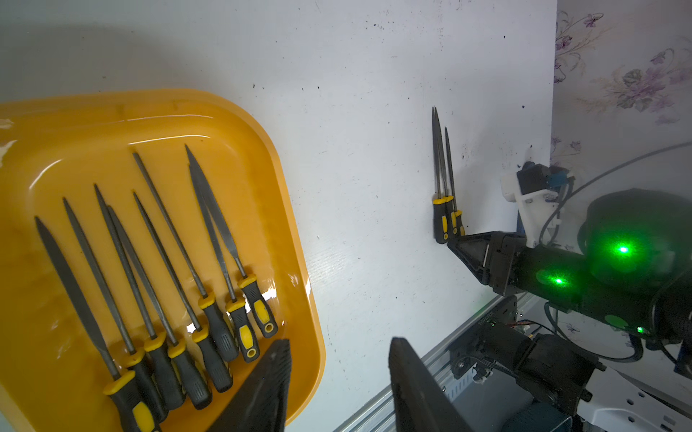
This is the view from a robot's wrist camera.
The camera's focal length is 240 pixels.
Euclidean distance to the blade located at <56, 255> from fingertips: 20.6 centimeters
